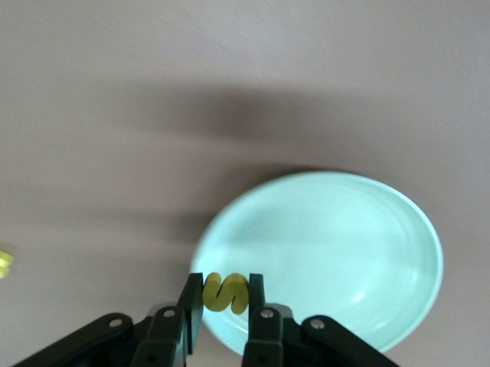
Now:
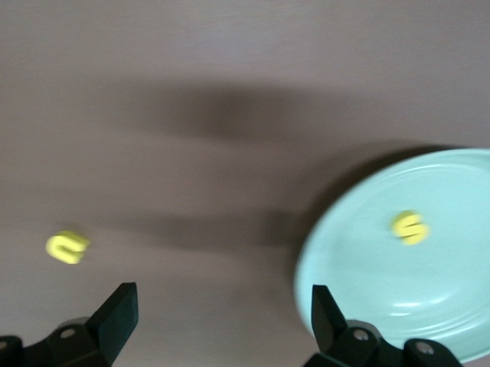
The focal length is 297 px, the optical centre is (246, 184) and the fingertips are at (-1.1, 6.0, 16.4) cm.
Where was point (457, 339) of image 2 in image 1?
[375, 332]
